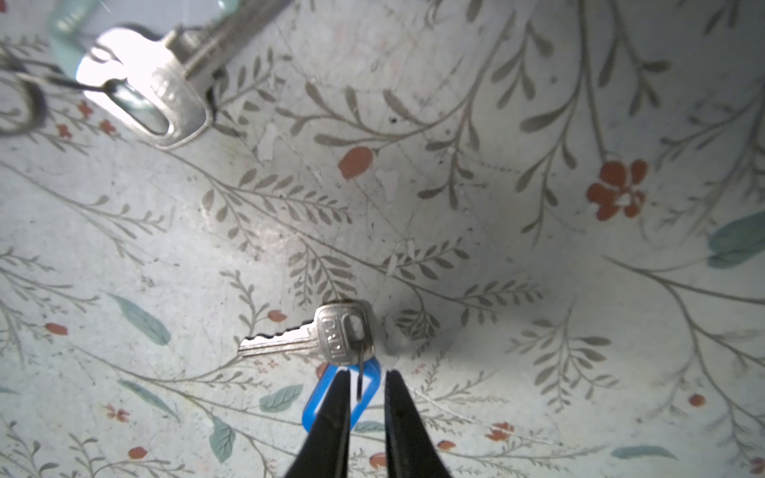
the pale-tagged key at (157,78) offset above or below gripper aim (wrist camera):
9.0 centimetres up
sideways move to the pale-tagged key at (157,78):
5.5 centimetres to the left
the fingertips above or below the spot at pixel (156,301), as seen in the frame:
below
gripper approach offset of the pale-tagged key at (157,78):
2.1 centimetres
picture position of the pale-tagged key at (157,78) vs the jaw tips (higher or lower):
higher
